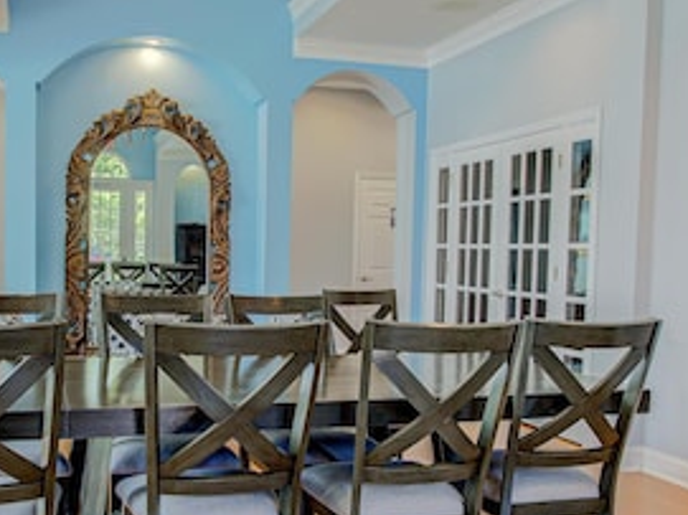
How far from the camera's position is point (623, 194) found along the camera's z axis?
14.6 feet

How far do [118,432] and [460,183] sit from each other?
453 cm

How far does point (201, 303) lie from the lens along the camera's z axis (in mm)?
3504

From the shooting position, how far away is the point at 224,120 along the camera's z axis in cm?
676

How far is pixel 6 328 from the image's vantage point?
1793mm

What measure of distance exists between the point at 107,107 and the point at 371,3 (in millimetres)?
2357

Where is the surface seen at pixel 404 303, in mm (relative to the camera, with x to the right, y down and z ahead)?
(487, 389, 6763)

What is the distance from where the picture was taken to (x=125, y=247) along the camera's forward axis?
6.46m

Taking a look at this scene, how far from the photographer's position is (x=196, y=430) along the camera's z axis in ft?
7.39

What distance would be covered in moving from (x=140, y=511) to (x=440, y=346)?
0.94 meters

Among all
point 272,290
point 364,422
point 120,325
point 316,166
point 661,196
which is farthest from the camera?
point 316,166

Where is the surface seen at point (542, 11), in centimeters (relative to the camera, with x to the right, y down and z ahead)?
(123, -155, 532)

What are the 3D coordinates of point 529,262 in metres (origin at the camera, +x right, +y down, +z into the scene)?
(1.19, 0.04, 5.40)

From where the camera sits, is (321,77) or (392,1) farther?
(321,77)

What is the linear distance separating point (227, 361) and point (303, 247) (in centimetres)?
511

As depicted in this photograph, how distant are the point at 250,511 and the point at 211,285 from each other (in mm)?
4525

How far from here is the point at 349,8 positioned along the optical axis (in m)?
5.64

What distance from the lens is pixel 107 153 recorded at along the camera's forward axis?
644 centimetres

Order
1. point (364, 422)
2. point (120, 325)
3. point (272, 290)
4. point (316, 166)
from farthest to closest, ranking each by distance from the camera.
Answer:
1. point (316, 166)
2. point (272, 290)
3. point (120, 325)
4. point (364, 422)

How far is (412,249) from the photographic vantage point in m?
6.75

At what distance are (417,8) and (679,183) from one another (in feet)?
7.26

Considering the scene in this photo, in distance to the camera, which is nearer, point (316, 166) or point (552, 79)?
point (552, 79)

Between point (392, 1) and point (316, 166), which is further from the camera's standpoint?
point (316, 166)
